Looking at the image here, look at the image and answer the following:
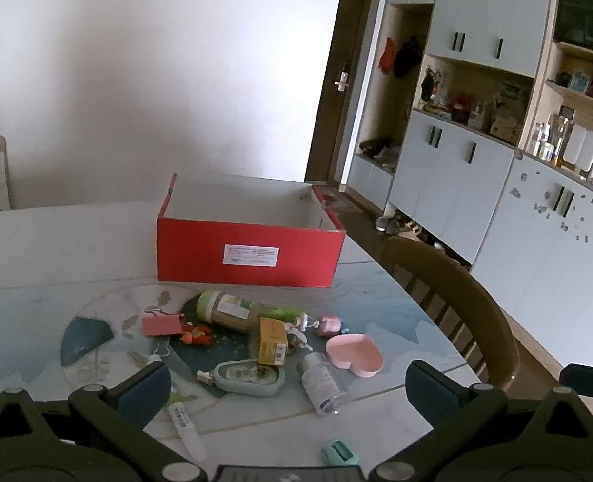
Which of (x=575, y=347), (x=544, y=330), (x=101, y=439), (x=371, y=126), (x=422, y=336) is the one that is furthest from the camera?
(x=371, y=126)

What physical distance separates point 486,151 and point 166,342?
2.105 meters

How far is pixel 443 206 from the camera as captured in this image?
2.284 metres

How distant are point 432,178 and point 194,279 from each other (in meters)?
2.181

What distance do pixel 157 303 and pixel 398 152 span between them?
8.909 ft

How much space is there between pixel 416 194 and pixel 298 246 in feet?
7.239

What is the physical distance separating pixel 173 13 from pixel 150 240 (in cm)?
93.5

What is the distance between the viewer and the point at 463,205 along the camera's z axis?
6.976ft

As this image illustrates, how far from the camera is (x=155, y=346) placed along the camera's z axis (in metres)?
0.399

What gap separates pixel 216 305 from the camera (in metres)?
0.434

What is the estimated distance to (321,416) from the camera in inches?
13.85

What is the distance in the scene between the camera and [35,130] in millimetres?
1038

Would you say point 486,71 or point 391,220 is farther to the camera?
point 391,220

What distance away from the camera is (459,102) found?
7.777ft

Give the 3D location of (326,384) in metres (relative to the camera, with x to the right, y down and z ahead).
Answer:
(0.031, 0.145, 0.349)

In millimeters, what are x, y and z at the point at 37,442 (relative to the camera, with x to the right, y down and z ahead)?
(-52, 38, 50)

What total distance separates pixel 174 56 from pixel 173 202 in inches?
31.19

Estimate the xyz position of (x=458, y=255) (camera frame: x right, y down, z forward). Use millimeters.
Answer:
(1073, 79, 2254)

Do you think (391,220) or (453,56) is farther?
(391,220)

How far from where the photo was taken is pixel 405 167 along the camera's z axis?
2.595 meters

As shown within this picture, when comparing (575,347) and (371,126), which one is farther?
(371,126)

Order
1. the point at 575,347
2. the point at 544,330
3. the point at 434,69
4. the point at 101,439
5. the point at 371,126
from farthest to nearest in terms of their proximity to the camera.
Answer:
the point at 371,126 > the point at 434,69 > the point at 544,330 > the point at 575,347 > the point at 101,439

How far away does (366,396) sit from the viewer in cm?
38.8
